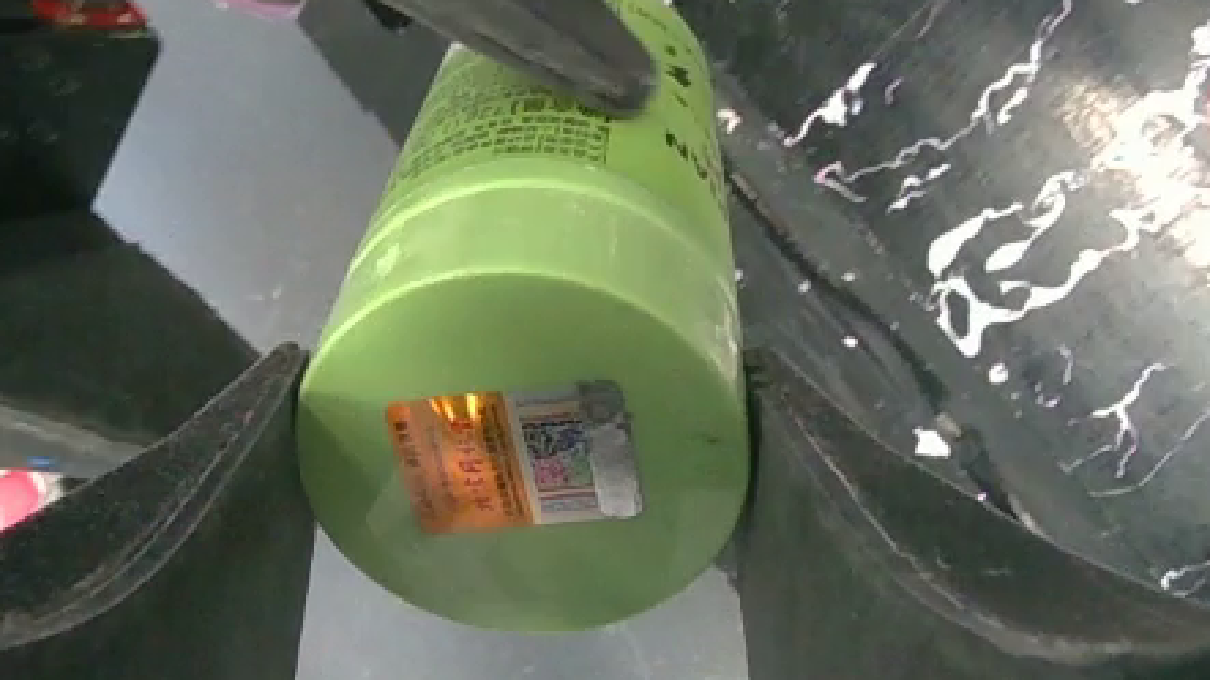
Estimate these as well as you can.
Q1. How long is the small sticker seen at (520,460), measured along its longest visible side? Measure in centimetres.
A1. approximately 2.5 centimetres

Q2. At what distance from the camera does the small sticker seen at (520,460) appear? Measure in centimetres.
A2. approximately 12.5 centimetres

